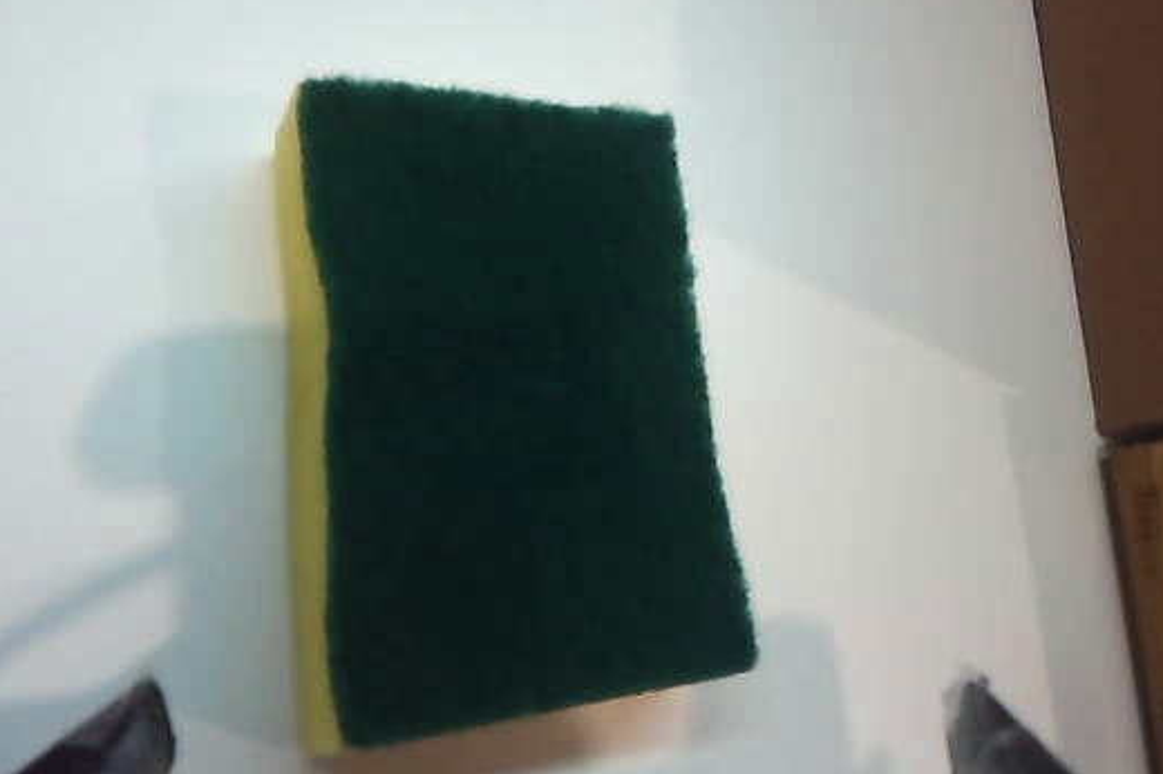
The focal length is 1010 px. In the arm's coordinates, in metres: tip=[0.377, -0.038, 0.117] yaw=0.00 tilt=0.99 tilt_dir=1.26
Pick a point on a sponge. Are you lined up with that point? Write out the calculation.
Sponge: at (511, 533)
Going straight down, the gripper lands at: (407, 729)
Error right in the picture ≈ 0.012 m
Error up in the picture ≈ 0.028 m
Picture right, in the arm's axes = (cos(yaw), sin(yaw)) = (cos(0.00), sin(0.00)) = (1.000, 0.000)
Picture up, in the arm's axes = (-sin(yaw), cos(yaw)) = (0.000, 1.000)
Move = error right × picture right + error up × picture up = 0.012 × (1.000, 0.000) + 0.028 × (0.000, 1.000) = (0.012, 0.028) m
Target = tip + move = (0.377, -0.038) + (0.012, 0.028) = (0.389, -0.010) m
Distance to move = √(0.012² + 0.028²) = 0.030 m
Lined up (within 0.02 m)? 0.030 ≥ 0.02, so no
